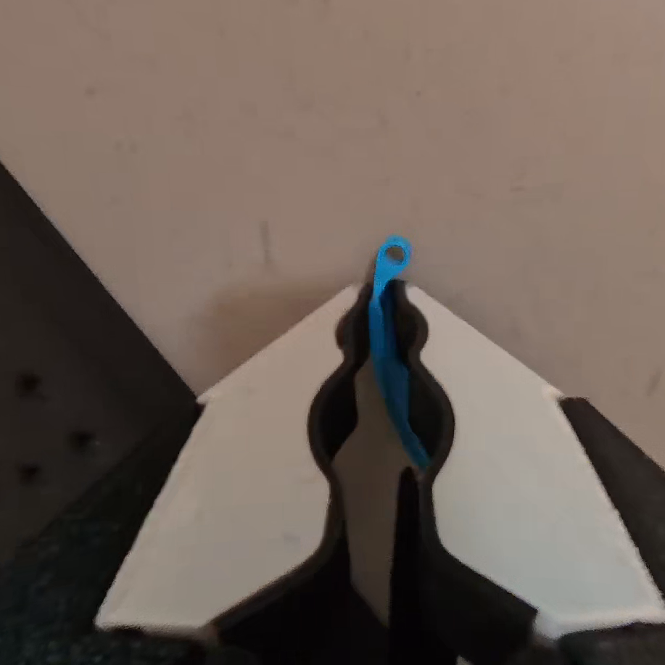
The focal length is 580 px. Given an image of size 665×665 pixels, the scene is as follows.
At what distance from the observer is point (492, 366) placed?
0.329 ft

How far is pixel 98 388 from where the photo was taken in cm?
17.3

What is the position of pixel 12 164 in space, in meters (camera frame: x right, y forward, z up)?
(-0.086, 0.171, 0.045)

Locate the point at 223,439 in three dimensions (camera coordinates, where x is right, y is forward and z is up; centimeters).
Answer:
(-1.6, 8.9, -1.7)

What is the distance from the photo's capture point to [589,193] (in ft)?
0.434

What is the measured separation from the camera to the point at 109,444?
176 mm

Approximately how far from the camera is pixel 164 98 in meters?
0.151

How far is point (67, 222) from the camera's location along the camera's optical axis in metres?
0.173

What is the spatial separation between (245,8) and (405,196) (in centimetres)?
5.6

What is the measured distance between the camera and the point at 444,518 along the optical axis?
0.073 meters

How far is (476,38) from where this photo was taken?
127mm

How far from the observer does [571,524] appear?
7.1cm

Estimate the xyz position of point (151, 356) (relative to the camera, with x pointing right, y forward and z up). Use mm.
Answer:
(-53, 181, -8)
